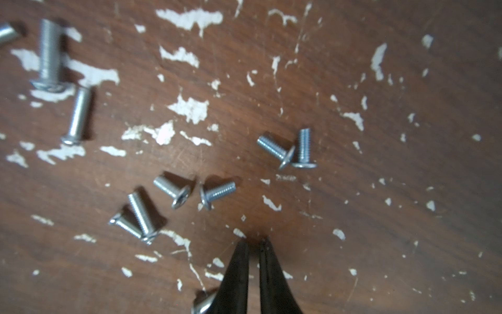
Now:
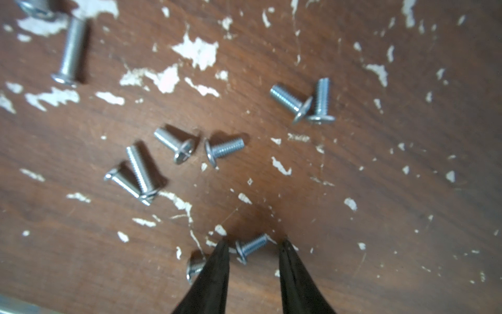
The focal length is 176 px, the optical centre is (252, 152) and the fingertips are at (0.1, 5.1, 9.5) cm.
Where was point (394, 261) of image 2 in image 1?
[385, 285]
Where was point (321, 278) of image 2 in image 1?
[316, 303]
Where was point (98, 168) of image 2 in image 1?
[102, 212]
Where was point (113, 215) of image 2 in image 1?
[117, 253]
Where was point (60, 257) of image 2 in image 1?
[68, 292]
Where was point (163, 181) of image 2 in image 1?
[163, 220]
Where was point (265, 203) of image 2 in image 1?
[259, 236]
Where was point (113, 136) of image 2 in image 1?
[116, 184]
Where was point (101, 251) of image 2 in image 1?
[106, 286]
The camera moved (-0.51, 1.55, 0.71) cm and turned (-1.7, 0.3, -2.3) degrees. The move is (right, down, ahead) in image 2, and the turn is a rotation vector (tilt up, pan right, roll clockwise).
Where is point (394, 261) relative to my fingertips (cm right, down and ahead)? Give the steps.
Match in image 1: (385, 285)
Lens distortion: small, but non-square pixels can throw off triangulation
Depth ≈ 10.0 cm
Right of the camera ≈ 8.1 cm
Down from the camera ≈ 5.8 cm
Offset = (right, down, depth) - fingertips = (8.1, 5.8, 10.0) - (0.1, 5.1, 9.5) = (8.0, 0.7, 0.5) cm
Would closing now pinch that exact spot? no
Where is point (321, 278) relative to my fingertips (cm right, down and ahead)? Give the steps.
Match in image 1: (316, 303)
Lens distortion: small, but non-square pixels can throw off triangulation
Depth ≈ 10.4 cm
Right of the camera ≈ 4.1 cm
Down from the camera ≈ 6.9 cm
Offset = (right, down, depth) - fingertips = (4.1, 6.9, 10.4) - (0.1, 5.1, 9.5) = (4.0, 1.8, 0.9) cm
Would closing now pinch that exact spot? no
